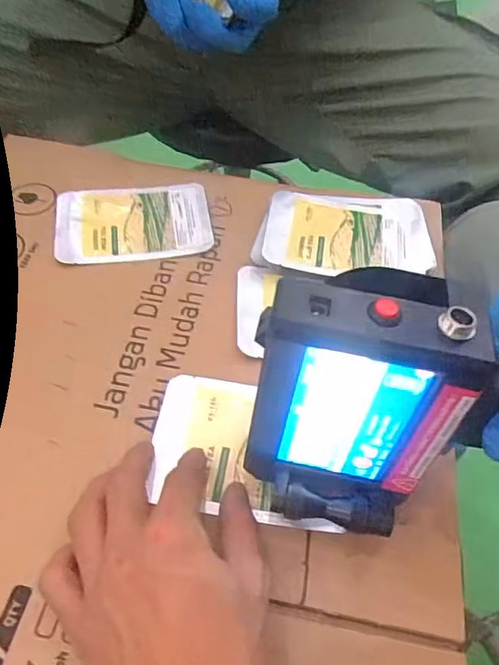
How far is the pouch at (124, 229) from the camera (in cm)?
45.0
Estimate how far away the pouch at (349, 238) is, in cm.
43.2
